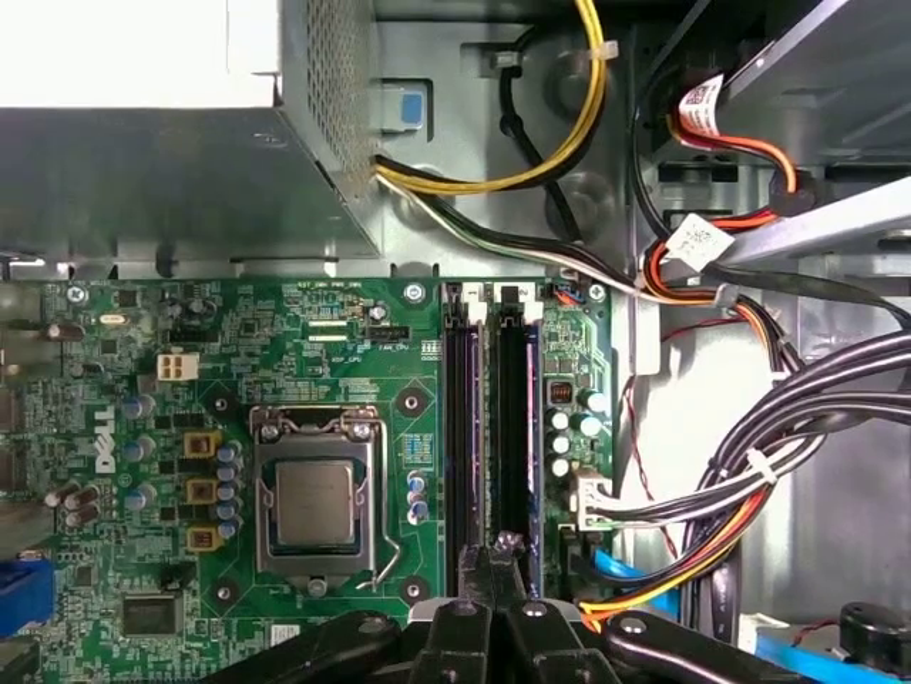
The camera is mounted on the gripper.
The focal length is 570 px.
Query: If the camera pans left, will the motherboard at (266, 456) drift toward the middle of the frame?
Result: yes
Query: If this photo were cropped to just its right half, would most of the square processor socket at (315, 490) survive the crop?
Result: no
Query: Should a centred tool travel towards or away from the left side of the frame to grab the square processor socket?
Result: towards
